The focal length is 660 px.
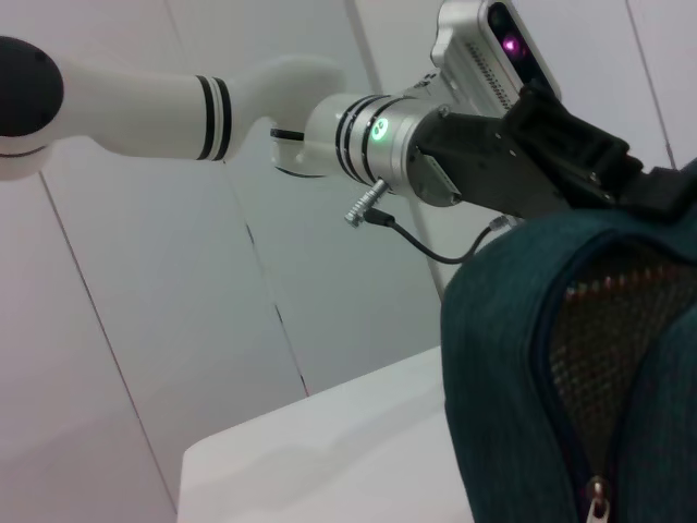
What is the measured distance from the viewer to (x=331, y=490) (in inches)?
20.33

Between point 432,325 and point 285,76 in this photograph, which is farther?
point 432,325

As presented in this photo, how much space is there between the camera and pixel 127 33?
4.546 ft

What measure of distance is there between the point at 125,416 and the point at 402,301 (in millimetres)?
652

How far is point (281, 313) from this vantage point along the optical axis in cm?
145.3

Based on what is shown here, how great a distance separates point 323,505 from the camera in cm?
49.8

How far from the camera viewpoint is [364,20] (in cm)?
137.8

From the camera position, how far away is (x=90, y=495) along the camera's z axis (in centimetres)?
145.2

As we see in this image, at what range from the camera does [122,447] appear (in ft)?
4.74

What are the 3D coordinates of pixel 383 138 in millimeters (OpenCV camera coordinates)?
(16, -71, 376)

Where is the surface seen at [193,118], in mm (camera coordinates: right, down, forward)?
(-105, -95, 430)

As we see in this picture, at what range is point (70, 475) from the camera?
1.44 metres

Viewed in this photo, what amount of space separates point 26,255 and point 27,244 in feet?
0.08

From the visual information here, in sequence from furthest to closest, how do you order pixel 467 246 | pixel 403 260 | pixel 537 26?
pixel 403 260 → pixel 467 246 → pixel 537 26

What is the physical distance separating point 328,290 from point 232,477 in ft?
2.86

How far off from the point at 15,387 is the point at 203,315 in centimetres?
41.9

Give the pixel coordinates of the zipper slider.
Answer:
[597,496]

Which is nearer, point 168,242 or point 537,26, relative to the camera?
point 537,26
